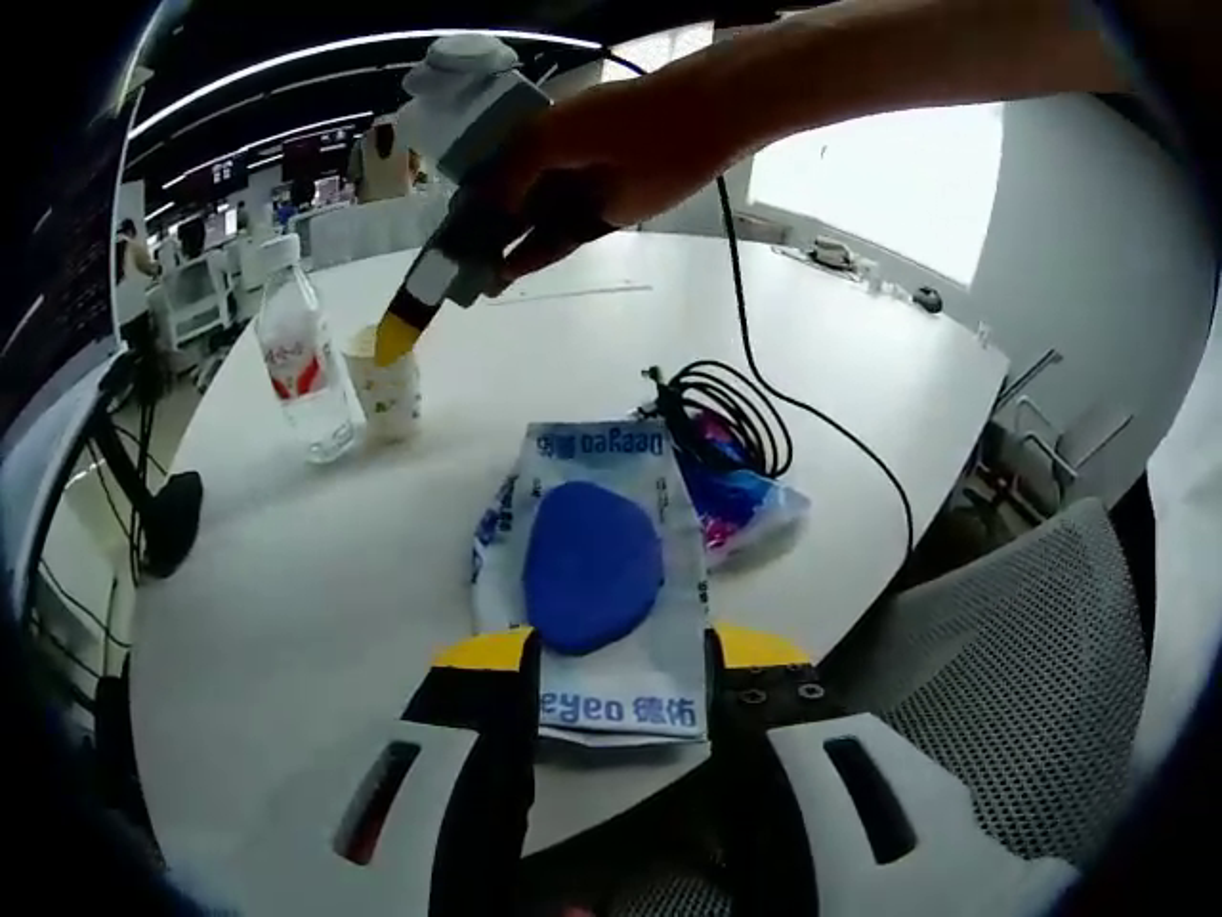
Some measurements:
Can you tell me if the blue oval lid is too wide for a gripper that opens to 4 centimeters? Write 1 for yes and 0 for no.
1
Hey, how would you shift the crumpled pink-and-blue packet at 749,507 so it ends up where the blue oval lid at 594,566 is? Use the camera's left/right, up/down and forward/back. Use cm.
Left: 9.1 centimeters / down: 2.8 centimeters / back: 2.5 centimeters.
